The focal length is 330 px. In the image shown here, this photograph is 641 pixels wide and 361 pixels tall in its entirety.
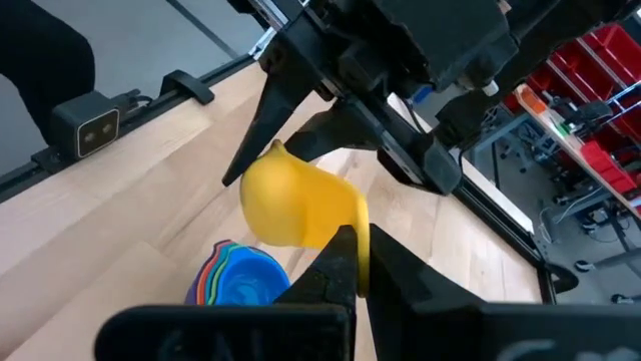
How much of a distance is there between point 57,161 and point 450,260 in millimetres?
545

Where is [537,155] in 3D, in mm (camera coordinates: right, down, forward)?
(2544, -309, 3794)

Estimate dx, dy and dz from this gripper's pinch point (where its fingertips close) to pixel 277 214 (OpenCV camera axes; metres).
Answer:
(-0.032, -0.003, 0.050)

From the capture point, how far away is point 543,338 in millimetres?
35

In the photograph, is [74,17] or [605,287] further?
[605,287]

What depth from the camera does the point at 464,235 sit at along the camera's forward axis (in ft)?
2.02

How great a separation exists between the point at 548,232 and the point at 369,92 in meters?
3.94

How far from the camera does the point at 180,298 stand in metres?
0.29

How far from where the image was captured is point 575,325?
0.03 m

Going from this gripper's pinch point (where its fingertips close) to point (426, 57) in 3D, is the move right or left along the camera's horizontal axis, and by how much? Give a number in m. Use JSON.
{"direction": "right", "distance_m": 0.030}

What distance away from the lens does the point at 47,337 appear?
0.23 metres

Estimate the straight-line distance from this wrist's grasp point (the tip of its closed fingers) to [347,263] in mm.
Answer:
34

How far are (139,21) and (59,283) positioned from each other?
1.79 metres

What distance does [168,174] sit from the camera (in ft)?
1.13

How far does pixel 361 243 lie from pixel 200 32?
81.77 inches

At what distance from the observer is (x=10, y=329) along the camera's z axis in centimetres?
21.8

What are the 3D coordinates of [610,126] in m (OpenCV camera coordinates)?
(3.304, -0.633, 3.671)

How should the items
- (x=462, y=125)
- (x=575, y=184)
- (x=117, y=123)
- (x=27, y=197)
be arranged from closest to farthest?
(x=27, y=197)
(x=117, y=123)
(x=462, y=125)
(x=575, y=184)

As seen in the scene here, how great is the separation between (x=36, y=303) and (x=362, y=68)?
277 mm

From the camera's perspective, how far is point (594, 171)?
2652 mm

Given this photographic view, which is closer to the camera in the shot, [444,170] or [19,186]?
[444,170]

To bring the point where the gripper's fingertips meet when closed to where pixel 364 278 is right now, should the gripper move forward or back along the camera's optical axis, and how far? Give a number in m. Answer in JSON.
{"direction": "back", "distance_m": 0.023}

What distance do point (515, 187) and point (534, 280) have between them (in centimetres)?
304.2

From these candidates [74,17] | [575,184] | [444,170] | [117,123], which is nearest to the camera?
[444,170]

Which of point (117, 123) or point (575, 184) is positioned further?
point (575, 184)

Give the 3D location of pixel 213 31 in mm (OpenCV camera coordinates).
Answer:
(-634, -880, 1881)

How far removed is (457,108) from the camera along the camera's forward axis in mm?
581
